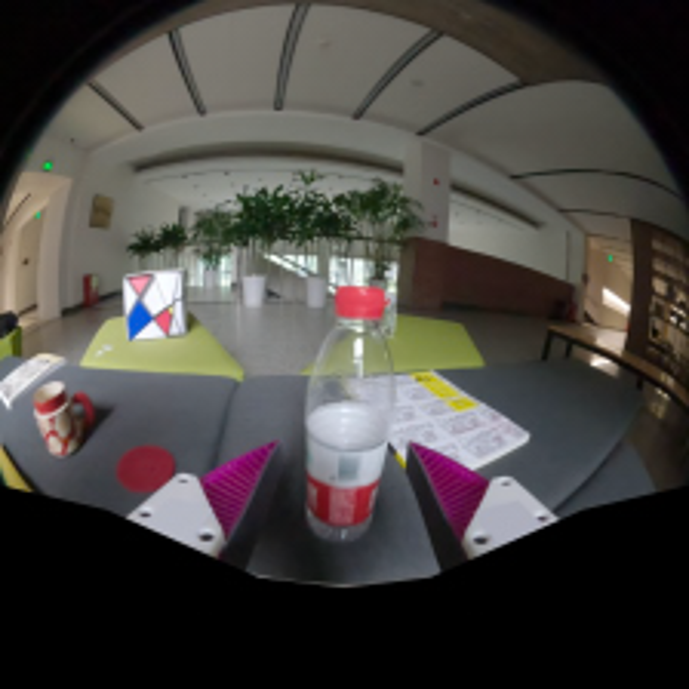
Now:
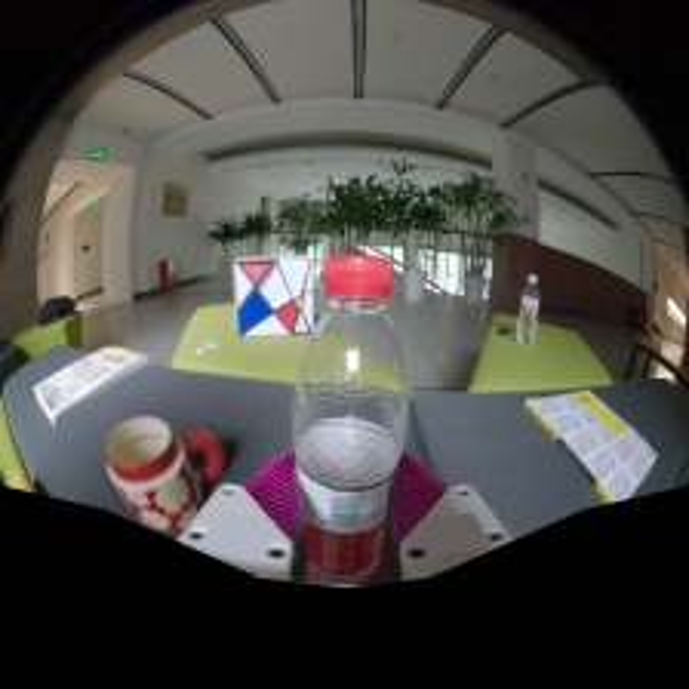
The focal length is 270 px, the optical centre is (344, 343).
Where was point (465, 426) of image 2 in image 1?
[272, 398]
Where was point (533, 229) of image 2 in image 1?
[441, 232]
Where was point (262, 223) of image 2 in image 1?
[177, 234]
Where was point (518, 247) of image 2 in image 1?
[424, 250]
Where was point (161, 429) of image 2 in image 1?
[59, 385]
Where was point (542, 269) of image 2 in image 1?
[451, 269]
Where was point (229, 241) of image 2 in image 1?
[146, 254]
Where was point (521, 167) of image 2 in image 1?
[433, 172]
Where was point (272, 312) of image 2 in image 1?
[152, 318]
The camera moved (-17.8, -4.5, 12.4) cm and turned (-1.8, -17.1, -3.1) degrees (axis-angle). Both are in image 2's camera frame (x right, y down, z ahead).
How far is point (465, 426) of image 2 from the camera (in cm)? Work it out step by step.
Same point in image 1: (272, 398)
Lens distortion: too large to triangulate
Estimated depth ≈ 37.2 cm
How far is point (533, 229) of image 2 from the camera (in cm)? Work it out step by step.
Same point in image 1: (441, 232)
Lens distortion: too large to triangulate
Estimated depth ≈ 320.7 cm
